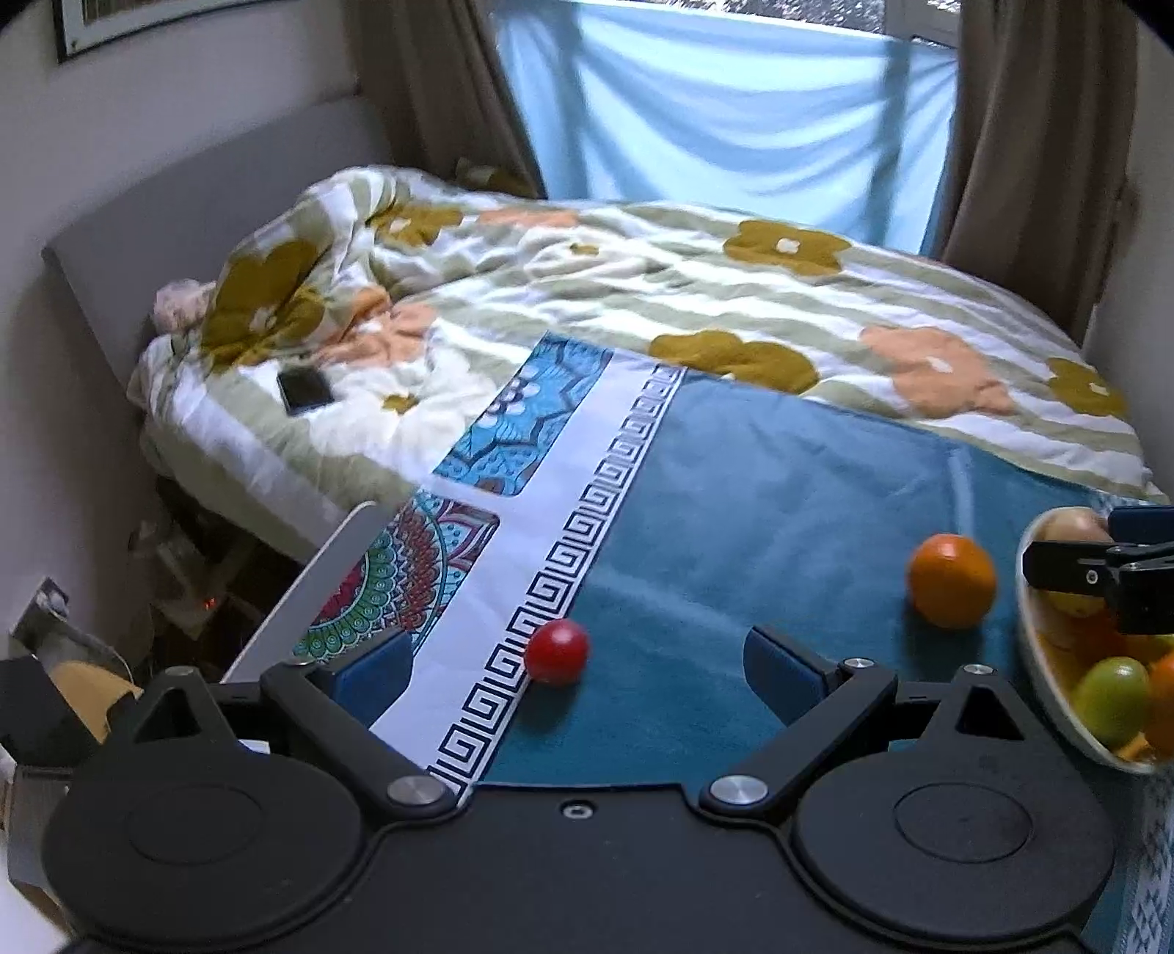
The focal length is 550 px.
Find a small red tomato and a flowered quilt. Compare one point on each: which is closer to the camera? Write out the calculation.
Small red tomato: at (560, 647), depth ≈ 26.4 cm
Flowered quilt: at (413, 286), depth ≈ 102.6 cm
Comparison: 26.4 < 102.6
Closer: small red tomato
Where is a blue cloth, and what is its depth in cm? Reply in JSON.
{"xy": [825, 127], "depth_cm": 115.7}
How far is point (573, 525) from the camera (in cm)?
34.5
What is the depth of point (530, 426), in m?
0.411
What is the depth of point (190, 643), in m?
1.050
